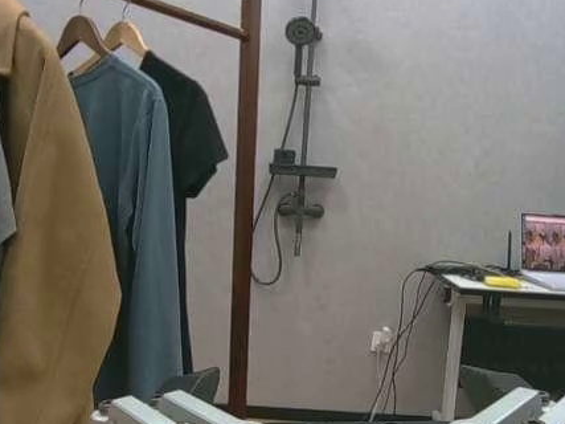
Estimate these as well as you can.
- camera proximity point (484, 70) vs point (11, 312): point (11, 312)
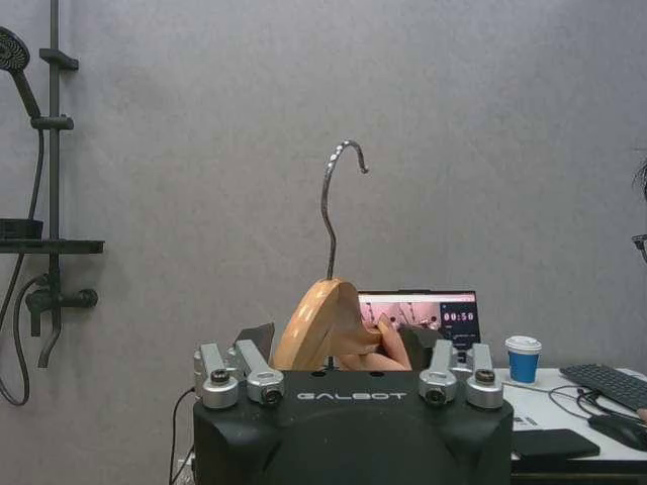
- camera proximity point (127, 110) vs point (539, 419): point (539, 419)
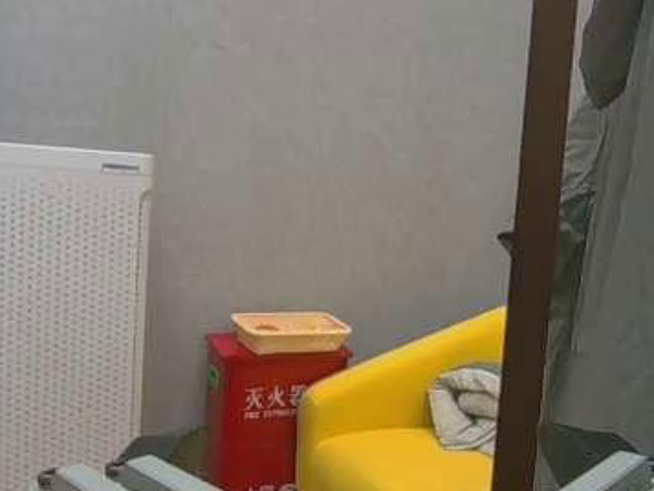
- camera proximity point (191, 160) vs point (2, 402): point (2, 402)
